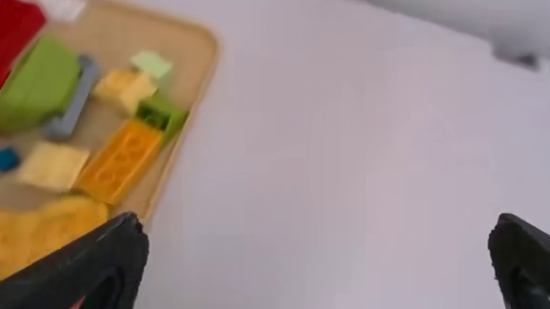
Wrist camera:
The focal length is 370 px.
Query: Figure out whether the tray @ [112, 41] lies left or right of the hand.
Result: left
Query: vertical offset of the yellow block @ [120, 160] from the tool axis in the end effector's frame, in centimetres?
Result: down 9.5 cm
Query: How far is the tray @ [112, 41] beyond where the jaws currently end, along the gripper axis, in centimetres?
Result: 28.3 cm
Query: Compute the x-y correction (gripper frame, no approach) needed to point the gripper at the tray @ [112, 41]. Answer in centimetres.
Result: left 19.8 cm / down 3.6 cm
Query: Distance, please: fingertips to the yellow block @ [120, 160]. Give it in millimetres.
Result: 243 mm
